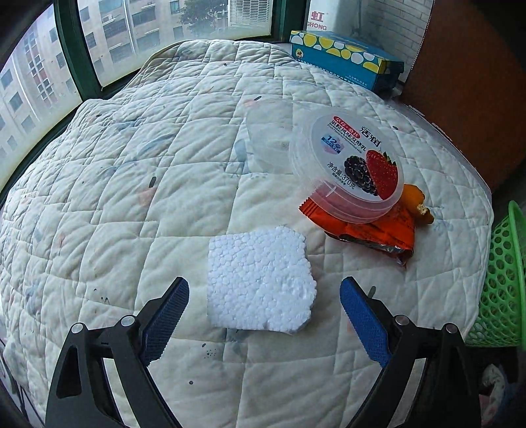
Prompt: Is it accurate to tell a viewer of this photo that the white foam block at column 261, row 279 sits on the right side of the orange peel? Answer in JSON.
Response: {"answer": "no"}

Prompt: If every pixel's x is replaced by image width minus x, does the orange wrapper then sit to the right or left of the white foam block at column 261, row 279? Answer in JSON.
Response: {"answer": "left"}

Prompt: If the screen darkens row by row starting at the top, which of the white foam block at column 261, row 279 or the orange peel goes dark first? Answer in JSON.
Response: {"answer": "the orange peel"}

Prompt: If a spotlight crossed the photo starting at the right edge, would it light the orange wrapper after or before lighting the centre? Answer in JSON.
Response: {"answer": "before"}

